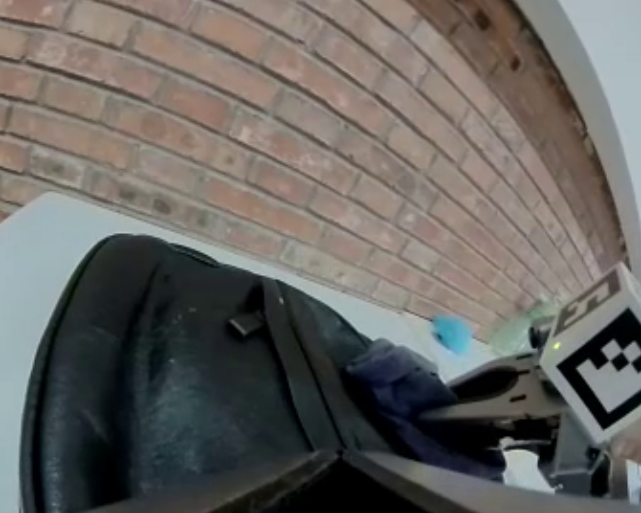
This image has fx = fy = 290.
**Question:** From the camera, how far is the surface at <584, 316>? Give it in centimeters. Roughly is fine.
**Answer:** 13 cm

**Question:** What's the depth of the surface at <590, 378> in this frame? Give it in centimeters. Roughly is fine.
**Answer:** 11 cm

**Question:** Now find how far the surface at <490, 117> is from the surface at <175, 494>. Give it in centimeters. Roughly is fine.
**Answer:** 73 cm

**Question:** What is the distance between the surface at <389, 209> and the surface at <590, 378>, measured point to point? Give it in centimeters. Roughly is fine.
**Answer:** 51 cm

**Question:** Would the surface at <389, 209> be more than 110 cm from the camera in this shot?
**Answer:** no

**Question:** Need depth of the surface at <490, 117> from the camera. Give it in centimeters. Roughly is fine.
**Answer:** 55 cm

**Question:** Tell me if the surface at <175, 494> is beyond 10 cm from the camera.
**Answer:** no

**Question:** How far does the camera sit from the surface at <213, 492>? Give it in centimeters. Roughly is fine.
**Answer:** 6 cm

